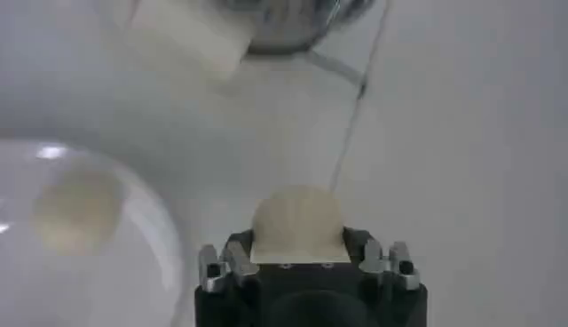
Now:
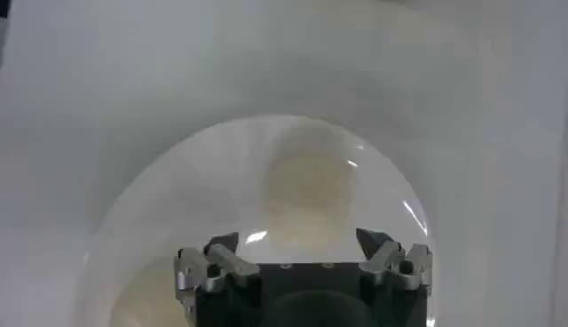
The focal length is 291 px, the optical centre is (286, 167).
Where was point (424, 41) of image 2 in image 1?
[224, 121]
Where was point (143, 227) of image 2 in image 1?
out of view
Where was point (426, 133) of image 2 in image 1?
[206, 187]
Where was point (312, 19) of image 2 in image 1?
[131, 82]
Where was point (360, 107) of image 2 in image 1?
[154, 156]
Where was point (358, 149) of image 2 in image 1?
[131, 187]
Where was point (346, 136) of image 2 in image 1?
[122, 175]
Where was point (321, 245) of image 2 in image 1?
[82, 254]
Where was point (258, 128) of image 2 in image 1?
[41, 152]
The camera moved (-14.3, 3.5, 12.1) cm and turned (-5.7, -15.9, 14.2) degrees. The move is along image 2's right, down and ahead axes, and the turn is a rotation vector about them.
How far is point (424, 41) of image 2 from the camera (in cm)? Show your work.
Match in image 1: (224, 121)
Lens distortion: small
Corrected for the turn = (224, 121) rotated by (5.7, 15.9, -14.2) degrees = (292, 99)
Parallax in x = 292 - 424 = -132 px
Pixels from centre = 292 - 286 = 6 px
Depth = (focal length * move right - pixels from centre * move ahead) / parallax = (291 * (-14.3) - 6 * 12.1) / (-132) = (-4161.3 - 72.6) / (-132) = -4233.9 / (-132) = 32.1 cm
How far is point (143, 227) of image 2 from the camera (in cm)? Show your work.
Match in image 1: out of view, so can't triangulate
Depth ≈ 22.3 cm
